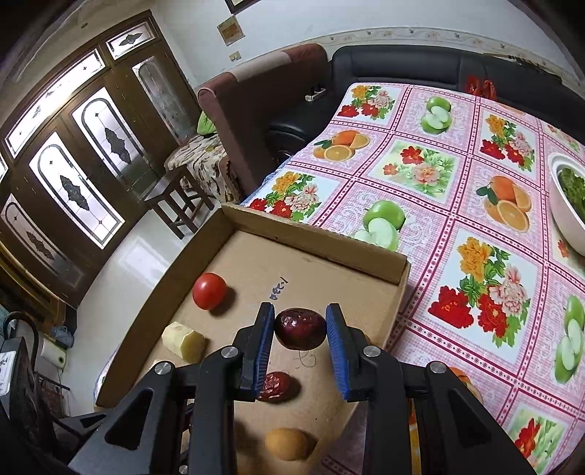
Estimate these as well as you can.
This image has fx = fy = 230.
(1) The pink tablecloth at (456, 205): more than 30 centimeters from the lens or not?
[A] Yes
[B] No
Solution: B
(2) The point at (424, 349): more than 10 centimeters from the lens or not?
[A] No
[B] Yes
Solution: B
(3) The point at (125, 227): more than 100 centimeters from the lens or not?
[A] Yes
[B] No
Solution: A
